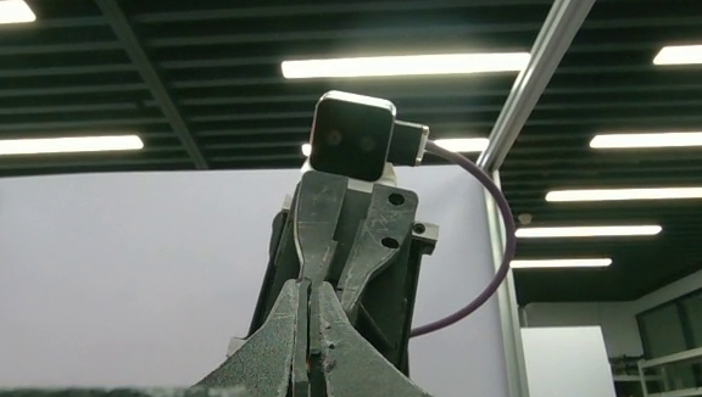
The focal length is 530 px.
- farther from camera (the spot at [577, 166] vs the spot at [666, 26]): the spot at [577, 166]
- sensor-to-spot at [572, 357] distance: 3.9 m
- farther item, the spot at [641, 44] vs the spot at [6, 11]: the spot at [641, 44]
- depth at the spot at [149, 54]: 2.4 m
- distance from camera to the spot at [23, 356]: 0.9 m
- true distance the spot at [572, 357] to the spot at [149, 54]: 3.5 m
